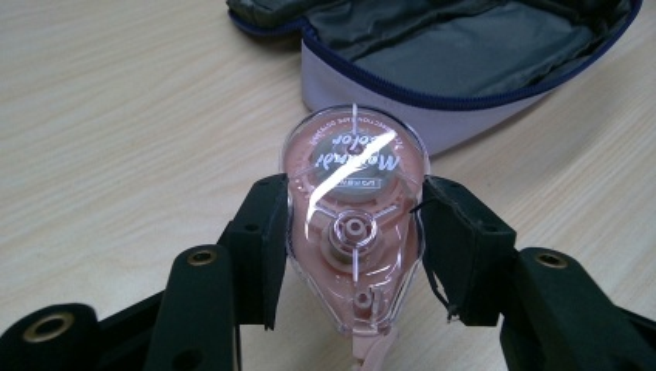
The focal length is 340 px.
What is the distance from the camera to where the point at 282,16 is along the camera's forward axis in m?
0.212

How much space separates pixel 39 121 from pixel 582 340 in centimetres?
27.5

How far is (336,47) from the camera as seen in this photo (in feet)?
0.749

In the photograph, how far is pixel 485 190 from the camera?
0.583 ft

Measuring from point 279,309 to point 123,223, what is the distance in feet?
0.297

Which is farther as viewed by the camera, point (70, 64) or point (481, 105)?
point (70, 64)

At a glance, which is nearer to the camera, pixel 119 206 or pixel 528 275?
pixel 528 275

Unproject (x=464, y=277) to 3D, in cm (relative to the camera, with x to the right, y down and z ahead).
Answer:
(3.1, 2.1, 7.7)

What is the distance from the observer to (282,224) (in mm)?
90

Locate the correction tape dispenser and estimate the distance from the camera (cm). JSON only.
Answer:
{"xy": [353, 224], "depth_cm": 9.2}

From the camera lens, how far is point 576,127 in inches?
8.11

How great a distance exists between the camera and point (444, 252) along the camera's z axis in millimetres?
86

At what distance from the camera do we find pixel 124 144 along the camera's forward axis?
195 mm

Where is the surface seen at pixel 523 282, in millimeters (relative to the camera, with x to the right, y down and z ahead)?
(39, 19, 66)

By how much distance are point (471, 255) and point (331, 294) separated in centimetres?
3.6

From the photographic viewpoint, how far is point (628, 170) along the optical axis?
0.186 meters

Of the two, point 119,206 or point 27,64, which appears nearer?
point 119,206

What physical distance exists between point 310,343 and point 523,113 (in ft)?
0.616
